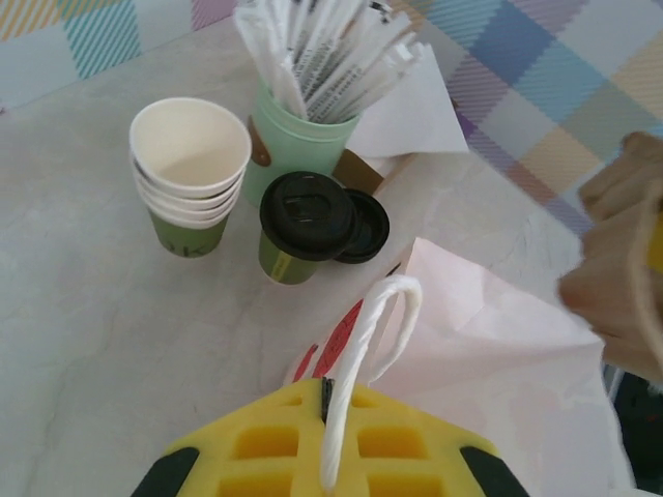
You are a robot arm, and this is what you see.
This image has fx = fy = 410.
Question: I want to know how far point (98, 368) is from the camera.
Answer: 360mm

Question: What's the camera depth reading for point (606, 100)?
Answer: 558mm

Question: Compare point (79, 438) with point (26, 95): which one is closer to the camera?
Answer: Point (79, 438)

Question: How far is point (207, 124) from me, looking through this camera?
Answer: 335mm

Question: how far away is point (370, 103) from the camera in this shot
Answer: 369mm

